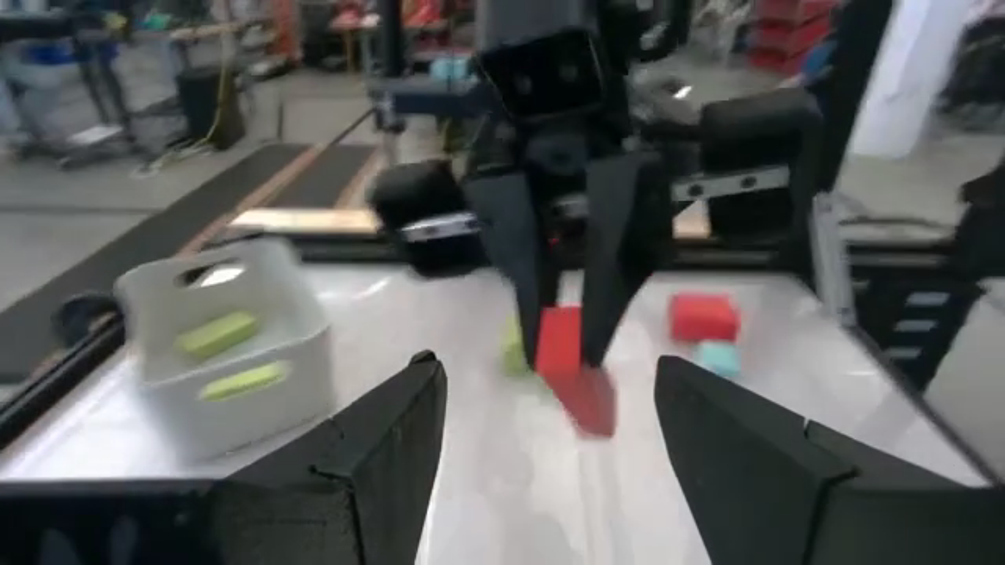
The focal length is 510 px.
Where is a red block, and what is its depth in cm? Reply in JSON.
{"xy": [702, 313], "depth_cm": 49.2}
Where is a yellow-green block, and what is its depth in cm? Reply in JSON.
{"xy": [259, 377], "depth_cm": 36.1}
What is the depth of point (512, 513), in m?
0.333
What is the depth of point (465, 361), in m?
0.470
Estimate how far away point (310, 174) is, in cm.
340.6
